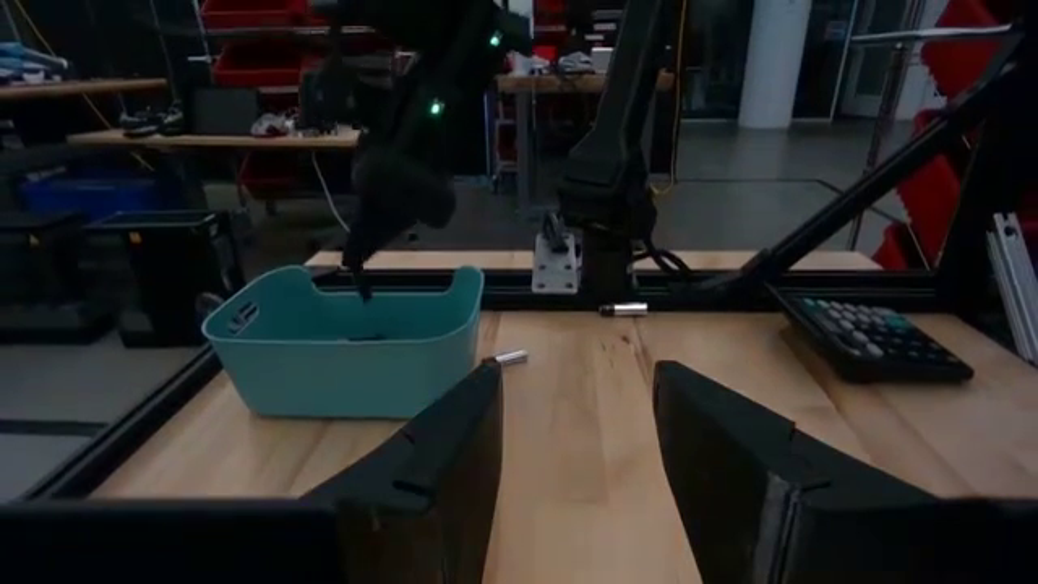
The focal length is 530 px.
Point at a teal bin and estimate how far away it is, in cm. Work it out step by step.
Pixel: (330, 356)
Opposite edges: (209, 341), (475, 343)
Size in the image = √((475 − 209)² + (343 − 341)²) = 266 px
Physical size ≈ 18.7 cm
Depth = focal length × physical size / size in the image = 530 × 18.7 / 266 = 37.3 cm
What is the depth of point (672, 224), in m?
3.262
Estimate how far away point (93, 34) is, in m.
3.355
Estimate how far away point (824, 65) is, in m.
5.217
